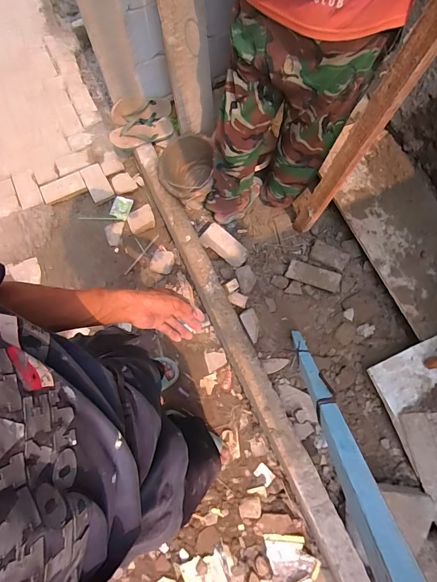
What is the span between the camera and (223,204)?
1337mm

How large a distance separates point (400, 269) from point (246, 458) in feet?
3.147

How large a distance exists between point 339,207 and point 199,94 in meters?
0.725

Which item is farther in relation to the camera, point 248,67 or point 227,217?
point 227,217

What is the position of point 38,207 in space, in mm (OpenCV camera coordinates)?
(-905, -424, 1589)

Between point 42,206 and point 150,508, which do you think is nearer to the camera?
point 150,508

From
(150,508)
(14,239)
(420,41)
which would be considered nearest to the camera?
(150,508)

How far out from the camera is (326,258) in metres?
1.395

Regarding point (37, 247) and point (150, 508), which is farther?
point (37, 247)

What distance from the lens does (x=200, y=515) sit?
54.66 inches

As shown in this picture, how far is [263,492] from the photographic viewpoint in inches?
55.26

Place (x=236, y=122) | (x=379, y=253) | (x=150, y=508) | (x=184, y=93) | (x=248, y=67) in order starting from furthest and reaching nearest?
(x=379, y=253) → (x=184, y=93) → (x=236, y=122) → (x=248, y=67) → (x=150, y=508)

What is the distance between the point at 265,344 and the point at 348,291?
39.7 centimetres

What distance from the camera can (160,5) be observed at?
0.911m

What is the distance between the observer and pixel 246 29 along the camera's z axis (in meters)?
0.777

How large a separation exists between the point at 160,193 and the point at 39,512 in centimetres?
125.1

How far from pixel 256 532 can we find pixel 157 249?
1198mm

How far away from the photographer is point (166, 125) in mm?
1457

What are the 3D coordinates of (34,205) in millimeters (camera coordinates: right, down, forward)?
(-920, -434, 1584)

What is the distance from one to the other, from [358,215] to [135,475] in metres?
1.293

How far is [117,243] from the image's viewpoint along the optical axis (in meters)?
1.616

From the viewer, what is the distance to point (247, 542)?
137.8 cm

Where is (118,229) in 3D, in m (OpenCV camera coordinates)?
(-0.504, -0.316, 1.625)
